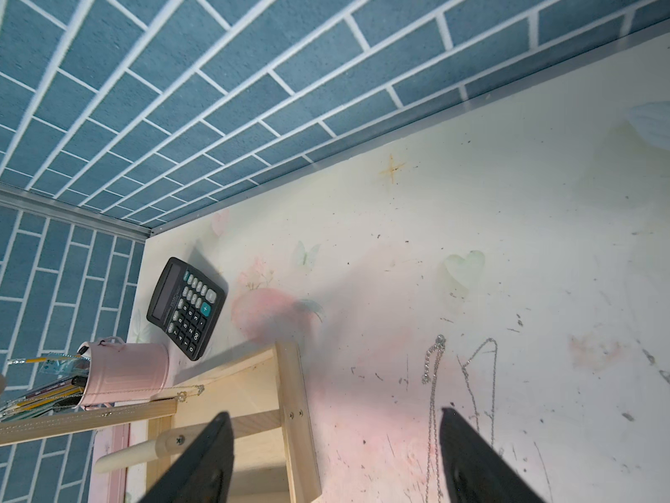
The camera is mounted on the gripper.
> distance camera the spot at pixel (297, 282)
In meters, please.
Looks like 0.373 m.
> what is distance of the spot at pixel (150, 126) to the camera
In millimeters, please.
About 371 mm from the camera.
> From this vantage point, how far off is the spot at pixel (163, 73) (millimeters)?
I'd say 297 mm.
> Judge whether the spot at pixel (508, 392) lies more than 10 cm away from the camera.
Yes.
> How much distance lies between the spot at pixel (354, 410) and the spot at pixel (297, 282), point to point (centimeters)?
Somewhere around 15.8 cm.
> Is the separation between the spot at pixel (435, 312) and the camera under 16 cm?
No.
